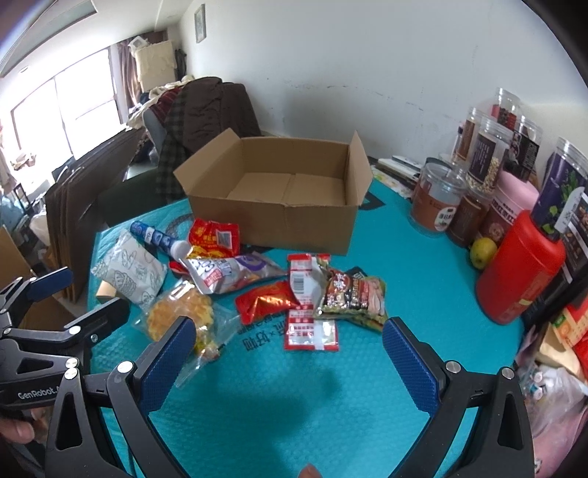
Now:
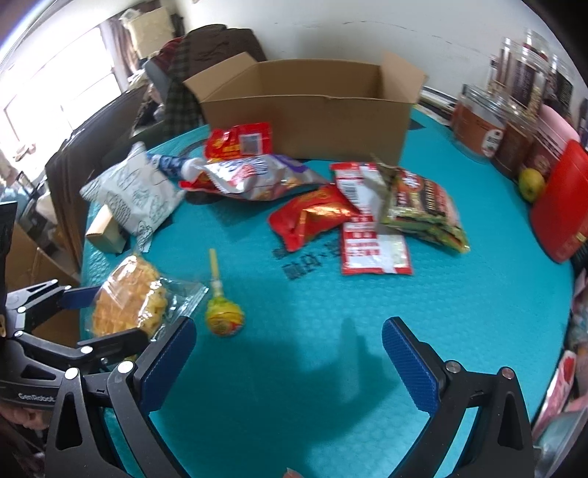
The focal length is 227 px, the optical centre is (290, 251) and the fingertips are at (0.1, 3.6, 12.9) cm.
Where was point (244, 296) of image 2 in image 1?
[214, 358]
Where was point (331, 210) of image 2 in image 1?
[278, 300]
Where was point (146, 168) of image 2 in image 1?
[139, 250]
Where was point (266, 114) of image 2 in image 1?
[238, 212]
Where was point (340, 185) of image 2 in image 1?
[291, 276]
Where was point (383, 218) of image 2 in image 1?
[317, 309]
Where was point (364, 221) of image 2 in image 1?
[305, 308]
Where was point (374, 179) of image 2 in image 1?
[320, 271]
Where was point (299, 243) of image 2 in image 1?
[254, 323]
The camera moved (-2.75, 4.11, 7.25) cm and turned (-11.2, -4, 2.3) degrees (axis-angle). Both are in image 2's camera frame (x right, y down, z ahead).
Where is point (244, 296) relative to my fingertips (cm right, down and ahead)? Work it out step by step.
Same point in image 1: (214, 358)
Lens distortion: too large to triangulate
Estimated depth ≈ 17.2 cm
Right of the camera = (x − centre x) × depth ÷ focal length = (244 − 290) × 17.2 ÷ 227 = -3.5 cm
Down from the camera = (y − centre y) × depth ÷ focal length = (296 − 251) × 17.2 ÷ 227 = 3.4 cm
From the fingertips = (right, down, depth) − fingertips = (-3.5, 3.4, 17.2) − (0.1, 3.6, 12.9) = (-3.6, -0.2, 4.3) cm
Between the fingers? no
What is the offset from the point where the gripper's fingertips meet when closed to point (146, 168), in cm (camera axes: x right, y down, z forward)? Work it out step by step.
Same point in image 1: (139, 250)
Lens distortion: too large to triangulate
Estimated depth ≈ 19.0 cm
Right of the camera ≈ -15.0 cm
Down from the camera ≈ -8.6 cm
From the fingertips = (right, down, depth) − fingertips = (-15.0, -8.6, 19.0) − (0.1, 3.6, 12.9) = (-15.1, -12.2, 6.1) cm
Between the fingers? no
